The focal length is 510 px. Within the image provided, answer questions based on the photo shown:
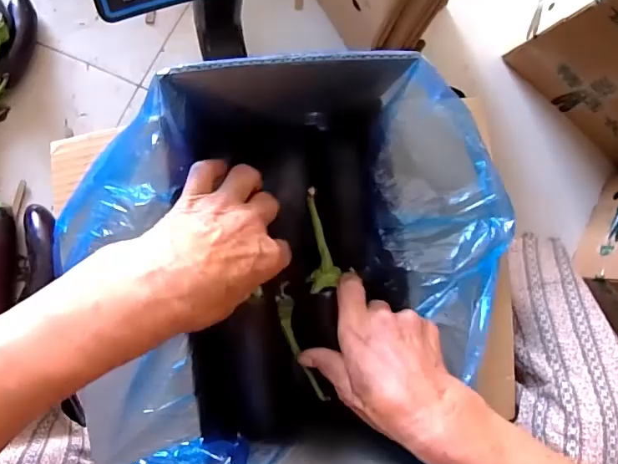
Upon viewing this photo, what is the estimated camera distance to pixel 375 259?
16.69 inches

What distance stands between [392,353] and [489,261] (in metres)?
0.130

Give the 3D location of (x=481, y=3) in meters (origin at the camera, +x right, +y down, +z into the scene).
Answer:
(0.313, -0.395, 0.796)

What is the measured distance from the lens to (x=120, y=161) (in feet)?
1.184

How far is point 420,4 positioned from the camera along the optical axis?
0.499 meters

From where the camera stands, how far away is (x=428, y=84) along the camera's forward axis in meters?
0.390

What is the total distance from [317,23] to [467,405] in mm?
606

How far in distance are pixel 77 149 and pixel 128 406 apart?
0.212 meters

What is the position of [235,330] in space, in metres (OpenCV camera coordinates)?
(-0.058, 0.078, 0.402)

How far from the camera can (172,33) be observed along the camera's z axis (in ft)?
2.236

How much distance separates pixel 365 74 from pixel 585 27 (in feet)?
1.360

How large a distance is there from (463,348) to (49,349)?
1.006 feet

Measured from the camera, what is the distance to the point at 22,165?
0.632 m

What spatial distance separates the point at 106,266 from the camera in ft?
0.832

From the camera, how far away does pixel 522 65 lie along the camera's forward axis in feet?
2.544

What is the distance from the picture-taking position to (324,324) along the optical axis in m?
0.423

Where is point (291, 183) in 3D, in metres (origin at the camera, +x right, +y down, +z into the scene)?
(-0.014, -0.041, 0.432)
